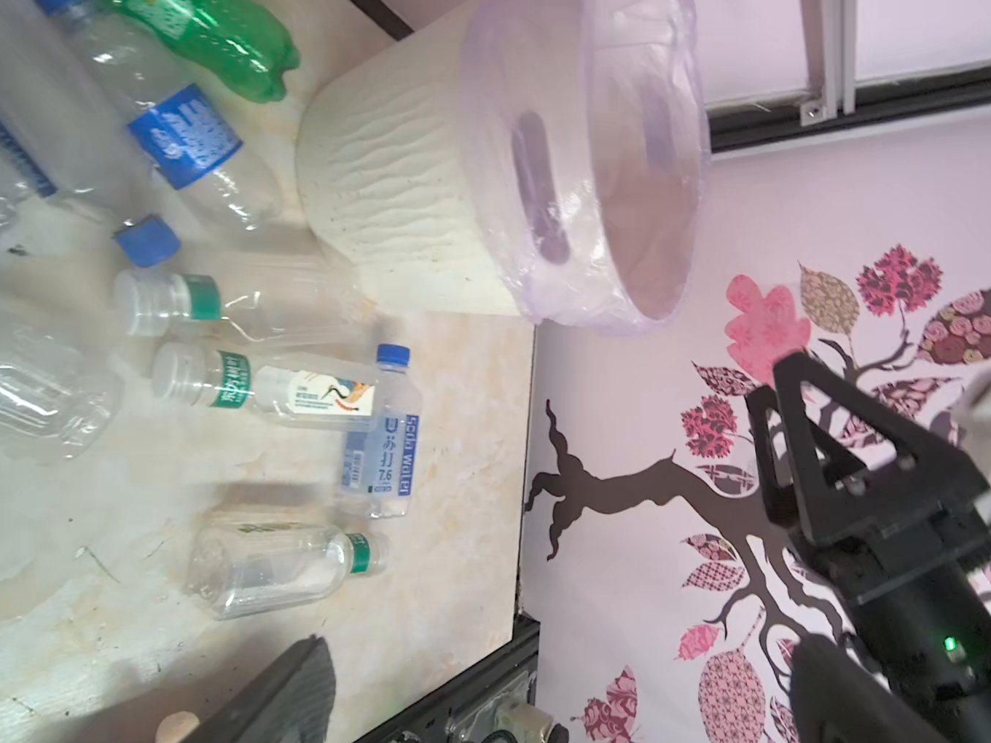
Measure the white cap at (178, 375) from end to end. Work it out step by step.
True span ≈ 3.7 cm
Edges: (174, 399), (184, 343)
Span in pixels = √((184 − 174)² + (399 − 343)²) = 57 px
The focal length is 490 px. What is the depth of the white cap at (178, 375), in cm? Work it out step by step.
Distance from the camera = focal length × true span ÷ span in pixels = 490 × 3.7 ÷ 57 = 31.8 cm
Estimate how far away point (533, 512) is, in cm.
85.1
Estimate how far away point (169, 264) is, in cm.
35.8
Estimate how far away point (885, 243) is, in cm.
61.7
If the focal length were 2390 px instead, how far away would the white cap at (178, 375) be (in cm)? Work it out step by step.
Distance from the camera = focal length × true span ÷ span in pixels = 2390 × 3.7 ÷ 57 = 155.1 cm
